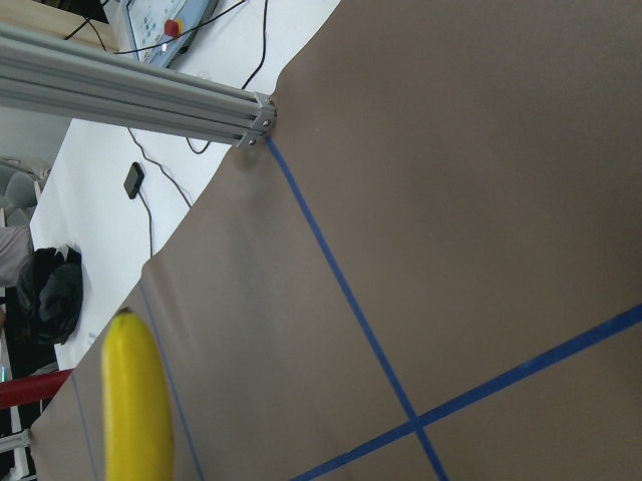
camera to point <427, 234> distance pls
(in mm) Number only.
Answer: 424
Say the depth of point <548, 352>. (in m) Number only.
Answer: 0.355
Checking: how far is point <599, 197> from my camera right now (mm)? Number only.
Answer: 331
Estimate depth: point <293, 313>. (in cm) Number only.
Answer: 54.3
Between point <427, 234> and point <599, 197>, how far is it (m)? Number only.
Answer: 0.140
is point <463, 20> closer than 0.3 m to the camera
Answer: no
